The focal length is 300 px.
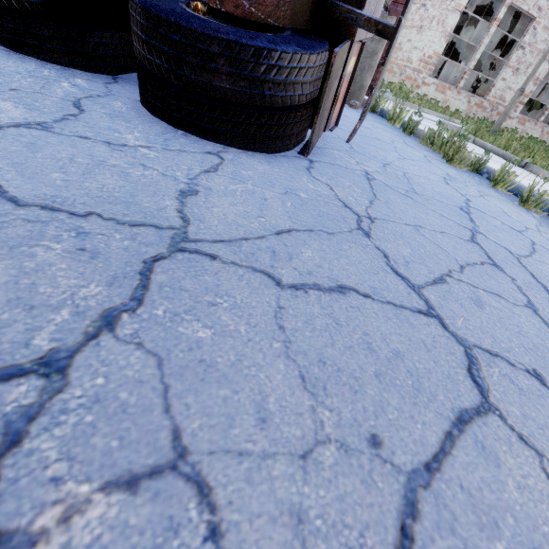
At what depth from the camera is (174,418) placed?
616 mm

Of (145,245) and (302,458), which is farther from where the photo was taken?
(145,245)

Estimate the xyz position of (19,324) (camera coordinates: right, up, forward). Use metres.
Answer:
(-0.57, -0.11, 0.69)

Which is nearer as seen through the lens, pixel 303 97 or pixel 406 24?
pixel 303 97

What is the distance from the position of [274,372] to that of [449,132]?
16.2 feet

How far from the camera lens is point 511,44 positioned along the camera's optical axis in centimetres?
2065

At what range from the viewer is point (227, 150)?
1949 mm

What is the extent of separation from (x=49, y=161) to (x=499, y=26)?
73.7 feet

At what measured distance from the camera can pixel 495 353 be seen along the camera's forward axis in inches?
42.8

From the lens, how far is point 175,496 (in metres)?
0.52

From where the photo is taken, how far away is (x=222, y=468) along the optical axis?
57cm

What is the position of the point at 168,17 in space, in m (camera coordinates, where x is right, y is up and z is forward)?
(-0.55, 1.34, 1.63)

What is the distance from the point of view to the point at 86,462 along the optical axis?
20.6 inches

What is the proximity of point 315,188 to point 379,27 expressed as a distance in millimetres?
1001

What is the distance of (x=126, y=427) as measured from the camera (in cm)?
58

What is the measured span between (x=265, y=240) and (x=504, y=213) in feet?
8.98

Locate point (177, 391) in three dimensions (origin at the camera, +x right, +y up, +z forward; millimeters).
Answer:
(-212, -257, 662)

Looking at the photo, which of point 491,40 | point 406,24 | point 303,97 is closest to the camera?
point 303,97

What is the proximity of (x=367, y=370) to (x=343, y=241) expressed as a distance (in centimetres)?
72

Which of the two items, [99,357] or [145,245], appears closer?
[99,357]

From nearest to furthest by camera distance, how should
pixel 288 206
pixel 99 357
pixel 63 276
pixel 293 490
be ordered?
1. pixel 293 490
2. pixel 99 357
3. pixel 63 276
4. pixel 288 206

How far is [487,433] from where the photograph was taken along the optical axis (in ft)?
2.61

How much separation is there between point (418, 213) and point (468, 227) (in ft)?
1.34
